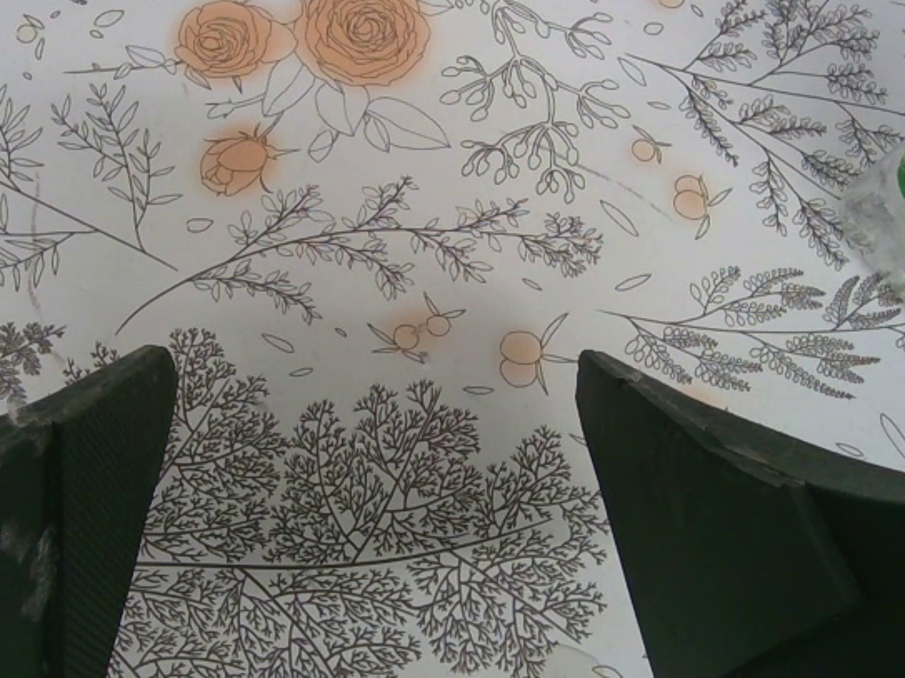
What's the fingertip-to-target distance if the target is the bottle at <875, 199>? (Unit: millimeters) 143 millimeters, roughly.
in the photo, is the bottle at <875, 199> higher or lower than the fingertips In the photo, the bottle at <875, 199> appears higher than the fingertips.
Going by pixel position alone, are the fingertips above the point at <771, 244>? No.
